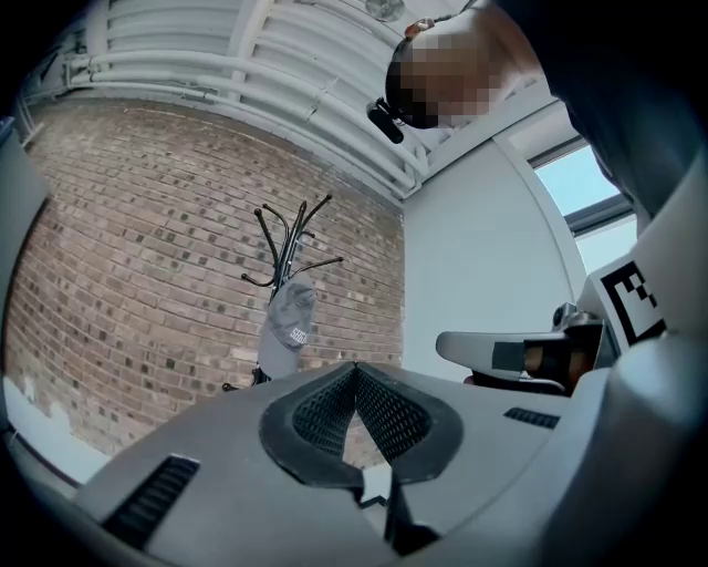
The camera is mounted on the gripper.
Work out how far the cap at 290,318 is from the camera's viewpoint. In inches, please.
14.5
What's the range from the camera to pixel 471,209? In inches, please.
40.6
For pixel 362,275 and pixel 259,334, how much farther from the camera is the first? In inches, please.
16.6
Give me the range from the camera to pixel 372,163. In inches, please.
46.7
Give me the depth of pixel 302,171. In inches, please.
40.2
